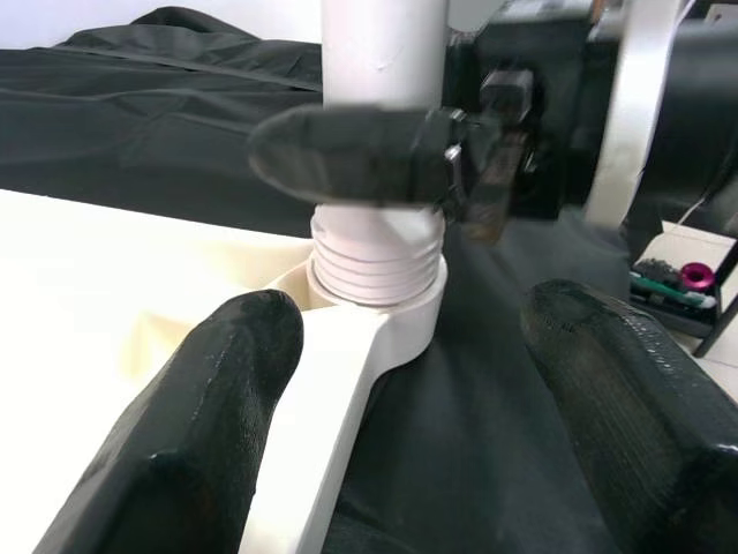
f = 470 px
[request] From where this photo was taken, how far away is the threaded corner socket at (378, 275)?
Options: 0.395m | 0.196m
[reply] 0.196m
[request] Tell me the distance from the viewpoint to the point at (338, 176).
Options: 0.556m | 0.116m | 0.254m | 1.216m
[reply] 0.116m
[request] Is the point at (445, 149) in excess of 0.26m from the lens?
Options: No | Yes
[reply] No
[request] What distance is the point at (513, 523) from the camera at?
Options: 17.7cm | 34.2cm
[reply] 17.7cm
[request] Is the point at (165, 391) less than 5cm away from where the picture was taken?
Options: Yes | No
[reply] No
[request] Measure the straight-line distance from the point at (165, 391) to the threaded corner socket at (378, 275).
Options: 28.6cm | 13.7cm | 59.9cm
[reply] 13.7cm
